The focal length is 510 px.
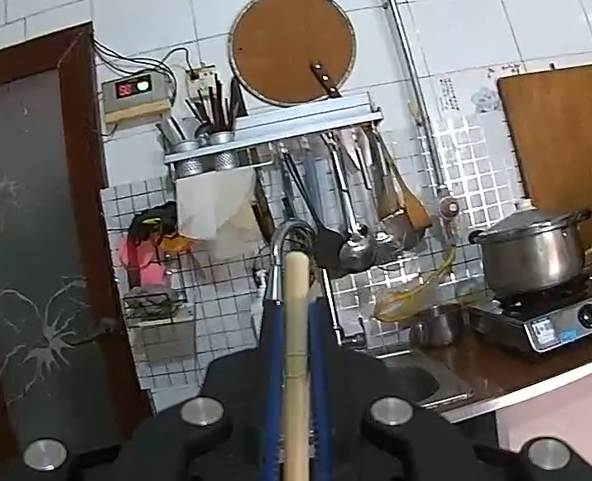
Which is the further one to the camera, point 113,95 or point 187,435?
point 113,95

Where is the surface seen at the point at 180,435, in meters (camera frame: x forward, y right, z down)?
(0.077, -0.018, 0.032)

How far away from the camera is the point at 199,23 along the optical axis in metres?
1.415

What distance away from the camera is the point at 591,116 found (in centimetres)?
140.3

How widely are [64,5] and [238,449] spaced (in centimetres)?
172.9

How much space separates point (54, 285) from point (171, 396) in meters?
0.484

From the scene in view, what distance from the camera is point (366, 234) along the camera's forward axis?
1.305m

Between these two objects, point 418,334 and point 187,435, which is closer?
point 187,435

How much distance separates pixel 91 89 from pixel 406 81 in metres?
0.946

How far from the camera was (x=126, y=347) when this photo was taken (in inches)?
55.54

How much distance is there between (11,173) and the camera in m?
1.430

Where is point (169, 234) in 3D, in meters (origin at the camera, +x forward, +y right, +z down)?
(1.287, -0.325, -0.012)

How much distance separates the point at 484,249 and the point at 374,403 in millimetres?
1106

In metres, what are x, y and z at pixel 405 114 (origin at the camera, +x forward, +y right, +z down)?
(1.408, 0.315, -0.356)

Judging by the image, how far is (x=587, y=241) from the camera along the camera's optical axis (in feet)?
4.470

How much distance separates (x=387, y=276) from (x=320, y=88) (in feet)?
1.836

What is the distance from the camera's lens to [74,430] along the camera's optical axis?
4.688ft

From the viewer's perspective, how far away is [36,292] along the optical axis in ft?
4.682

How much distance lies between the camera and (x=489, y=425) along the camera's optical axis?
2.777 ft

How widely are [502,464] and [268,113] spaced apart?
1.365 m

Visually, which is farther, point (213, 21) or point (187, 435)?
point (213, 21)
